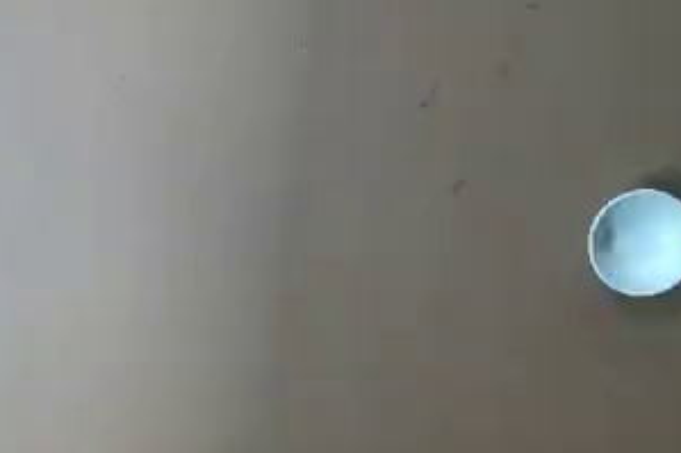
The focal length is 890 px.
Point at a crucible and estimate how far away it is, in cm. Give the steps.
Location: (643, 244)
Edge pixels: (647, 187), (647, 297)
Size in the image = 297 - 187 = 110 px
Actual size ≈ 6.7 cm
Distance from the camera = focal length * actual size / size in the image = 890 * 6.7 / 110 = 54.2 cm
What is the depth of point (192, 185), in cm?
57.0
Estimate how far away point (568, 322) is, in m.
0.565
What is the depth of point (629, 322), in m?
0.562
